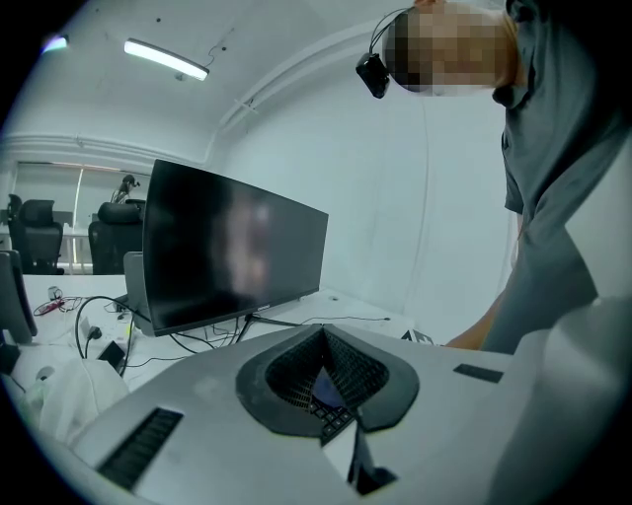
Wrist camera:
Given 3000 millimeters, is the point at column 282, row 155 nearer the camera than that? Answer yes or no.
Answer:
Yes
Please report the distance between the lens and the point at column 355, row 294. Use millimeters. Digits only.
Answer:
889
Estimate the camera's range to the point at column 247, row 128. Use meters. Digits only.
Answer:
1.810
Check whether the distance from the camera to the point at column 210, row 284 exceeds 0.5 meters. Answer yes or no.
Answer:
No
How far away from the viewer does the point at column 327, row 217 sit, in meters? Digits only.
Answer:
0.607
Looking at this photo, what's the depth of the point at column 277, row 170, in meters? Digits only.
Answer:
1.336
